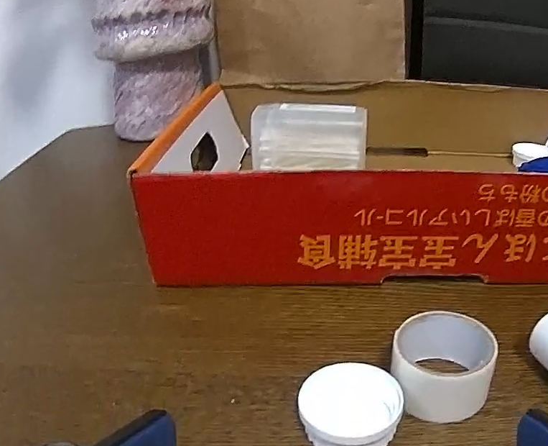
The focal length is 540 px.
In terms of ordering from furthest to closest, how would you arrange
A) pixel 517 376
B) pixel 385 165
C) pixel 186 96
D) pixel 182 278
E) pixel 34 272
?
1. pixel 186 96
2. pixel 385 165
3. pixel 34 272
4. pixel 182 278
5. pixel 517 376

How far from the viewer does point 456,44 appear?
0.486 meters

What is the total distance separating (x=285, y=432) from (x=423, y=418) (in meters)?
0.057

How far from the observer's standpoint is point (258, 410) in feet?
0.718

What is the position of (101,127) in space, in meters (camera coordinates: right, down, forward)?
(-0.224, -0.125, 0.662)

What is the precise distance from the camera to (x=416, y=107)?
0.469 meters

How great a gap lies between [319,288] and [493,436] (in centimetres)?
13.4

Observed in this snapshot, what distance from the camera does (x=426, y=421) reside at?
203 mm

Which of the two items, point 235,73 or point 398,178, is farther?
point 235,73

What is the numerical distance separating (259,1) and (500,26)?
252 mm

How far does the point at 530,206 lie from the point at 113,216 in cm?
30.0

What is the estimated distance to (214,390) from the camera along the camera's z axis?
23.1 cm

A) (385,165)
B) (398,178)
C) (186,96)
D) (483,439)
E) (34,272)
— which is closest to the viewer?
(483,439)

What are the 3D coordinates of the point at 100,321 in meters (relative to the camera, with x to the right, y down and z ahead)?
(-0.098, 0.053, 0.286)

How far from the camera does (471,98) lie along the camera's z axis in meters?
0.457

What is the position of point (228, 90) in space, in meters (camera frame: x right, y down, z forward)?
(-0.044, -0.121, 0.480)

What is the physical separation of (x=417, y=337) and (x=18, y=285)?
256 mm

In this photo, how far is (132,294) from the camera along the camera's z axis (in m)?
0.309

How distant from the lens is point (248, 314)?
28.2cm

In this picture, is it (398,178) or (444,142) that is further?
(444,142)

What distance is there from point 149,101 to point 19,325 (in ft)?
1.081

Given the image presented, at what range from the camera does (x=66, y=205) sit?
1.447 feet
